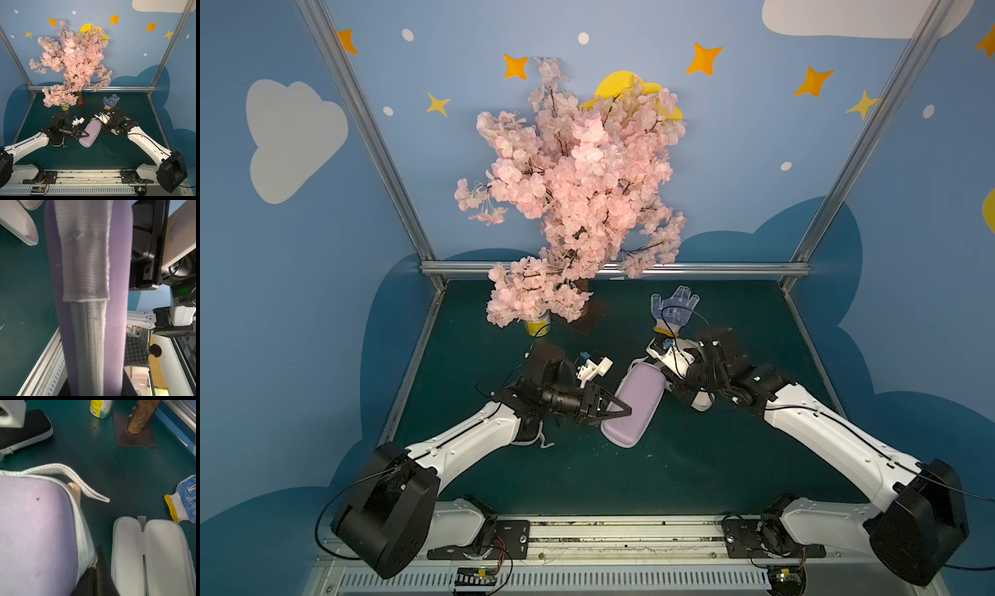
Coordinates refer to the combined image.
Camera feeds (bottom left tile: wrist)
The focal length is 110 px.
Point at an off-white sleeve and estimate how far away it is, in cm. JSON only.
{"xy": [164, 553], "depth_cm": 23.9}
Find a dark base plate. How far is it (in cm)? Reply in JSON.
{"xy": [136, 438], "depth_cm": 38.7}
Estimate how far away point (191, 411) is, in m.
0.364
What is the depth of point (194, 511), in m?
0.308
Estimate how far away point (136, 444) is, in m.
0.377
